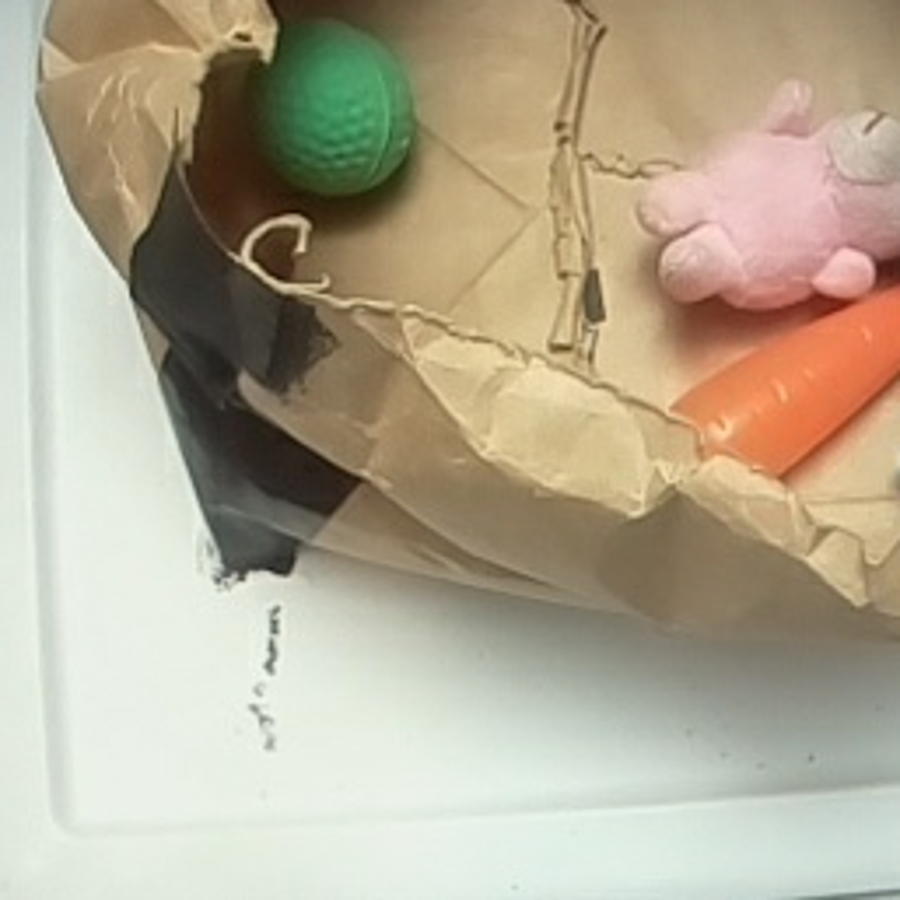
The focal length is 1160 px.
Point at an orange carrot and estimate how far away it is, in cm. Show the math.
Location: (796, 390)
Opposite edges: (792, 333), (857, 411)
Span in pixels = sqrt((857 - 792)^2 + (411 - 333)^2) = 102 px
Actual span ≈ 2.5 cm
Distance from the camera = focal length * actual span / span in pixels = 1160 * 2.5 / 102 = 28.4 cm
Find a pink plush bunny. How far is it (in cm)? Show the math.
Location: (789, 208)
Opposite edges: (734, 134), (855, 297)
Span in pixels = sqrt((855 - 734)^2 + (297 - 134)^2) = 203 px
Actual span ≈ 4.9 cm
Distance from the camera = focal length * actual span / span in pixels = 1160 * 4.9 / 203 = 28.0 cm
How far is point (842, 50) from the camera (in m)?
0.304
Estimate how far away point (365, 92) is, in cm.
27.2
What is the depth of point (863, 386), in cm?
28.3
